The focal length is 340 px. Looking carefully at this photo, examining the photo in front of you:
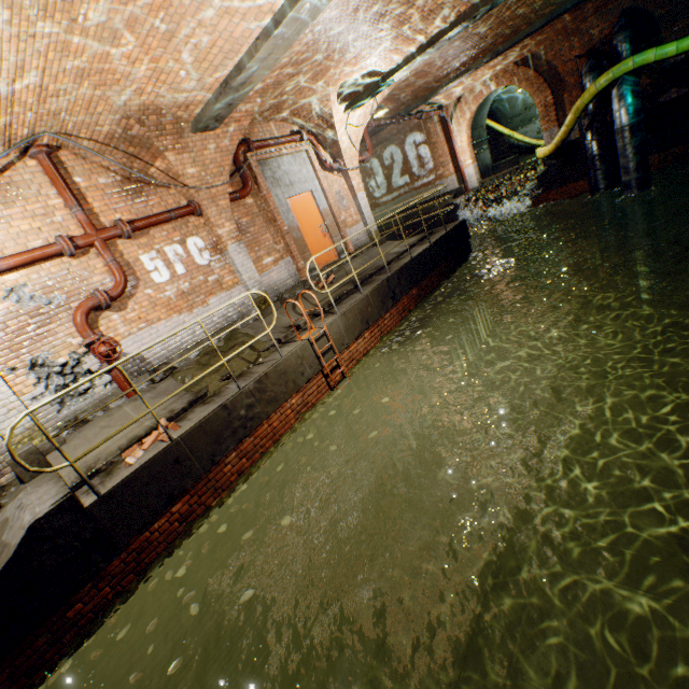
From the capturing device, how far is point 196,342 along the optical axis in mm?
7453

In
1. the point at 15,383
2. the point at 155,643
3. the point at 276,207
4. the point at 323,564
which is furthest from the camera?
the point at 276,207

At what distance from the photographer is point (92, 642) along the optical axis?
409 cm

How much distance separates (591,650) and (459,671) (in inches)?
79.1

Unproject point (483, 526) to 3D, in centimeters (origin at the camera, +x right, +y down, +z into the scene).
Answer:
(295, 387, 730)

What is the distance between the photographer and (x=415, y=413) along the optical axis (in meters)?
9.25

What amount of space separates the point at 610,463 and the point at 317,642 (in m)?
7.14

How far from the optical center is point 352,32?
263 inches

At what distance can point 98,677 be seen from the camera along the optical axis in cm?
411

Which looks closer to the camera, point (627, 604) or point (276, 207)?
point (627, 604)

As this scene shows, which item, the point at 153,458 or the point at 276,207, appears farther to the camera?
the point at 276,207

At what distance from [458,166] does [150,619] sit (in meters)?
20.2

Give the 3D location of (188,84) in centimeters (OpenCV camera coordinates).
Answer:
(-245, -410, 543)

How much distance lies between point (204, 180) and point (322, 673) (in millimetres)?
9488

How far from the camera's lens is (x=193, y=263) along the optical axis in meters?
7.54

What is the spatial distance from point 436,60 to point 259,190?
7120 mm

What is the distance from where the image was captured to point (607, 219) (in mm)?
12812

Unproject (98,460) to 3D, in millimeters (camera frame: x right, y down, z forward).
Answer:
(-3643, 1714, 5102)

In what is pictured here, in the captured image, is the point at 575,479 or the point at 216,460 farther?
the point at 575,479

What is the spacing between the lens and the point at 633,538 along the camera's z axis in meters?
6.11

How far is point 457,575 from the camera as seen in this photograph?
6641 millimetres

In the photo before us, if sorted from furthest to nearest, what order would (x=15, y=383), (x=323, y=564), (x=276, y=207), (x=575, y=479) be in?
(x=276, y=207)
(x=575, y=479)
(x=323, y=564)
(x=15, y=383)

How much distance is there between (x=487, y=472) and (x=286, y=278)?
7.11m
